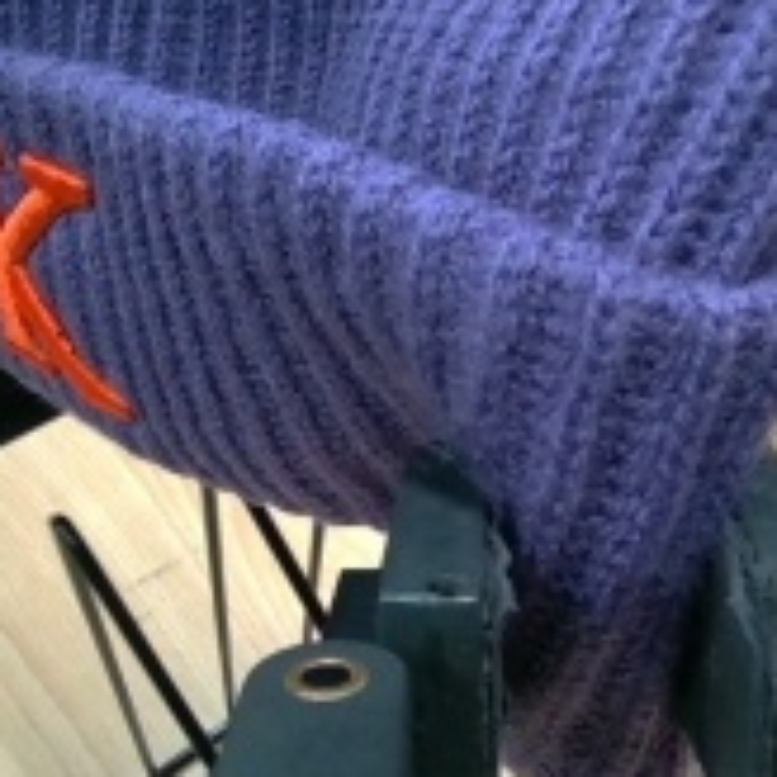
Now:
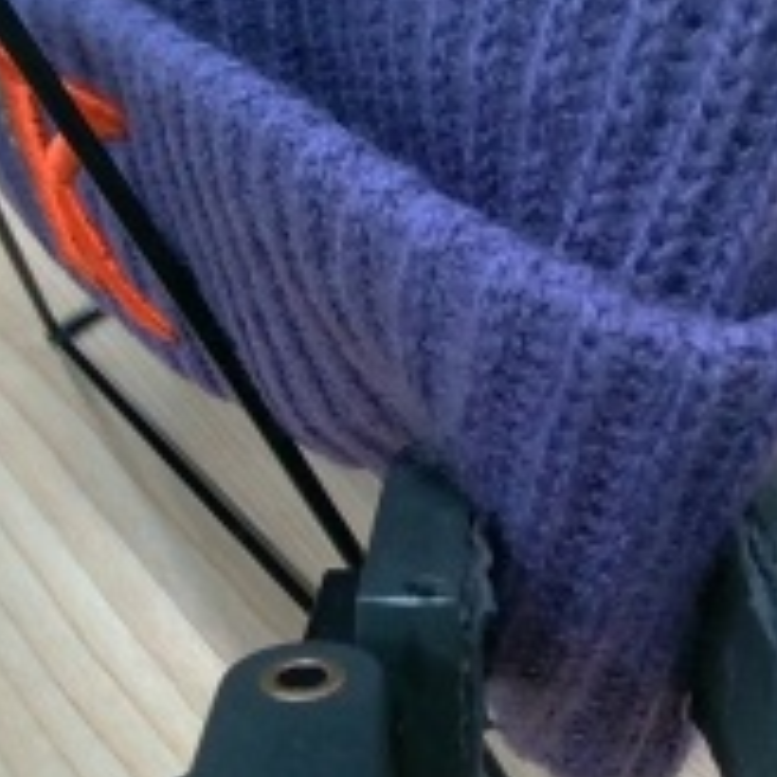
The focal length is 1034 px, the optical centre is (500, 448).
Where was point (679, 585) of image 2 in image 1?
on the gripper
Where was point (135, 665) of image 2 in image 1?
out of view
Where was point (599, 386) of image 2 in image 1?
on the gripper
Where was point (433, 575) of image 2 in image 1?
on the gripper
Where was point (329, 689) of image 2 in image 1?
on the gripper
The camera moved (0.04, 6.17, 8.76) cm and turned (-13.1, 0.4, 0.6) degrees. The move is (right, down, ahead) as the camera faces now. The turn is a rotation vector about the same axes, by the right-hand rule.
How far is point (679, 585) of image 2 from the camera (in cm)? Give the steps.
Same point in image 1: it moves with the camera, so can't triangulate
Depth ≈ 8.6 cm
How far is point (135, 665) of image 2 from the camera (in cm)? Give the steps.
Same point in image 1: out of view, so can't triangulate
Depth ≈ 21.3 cm
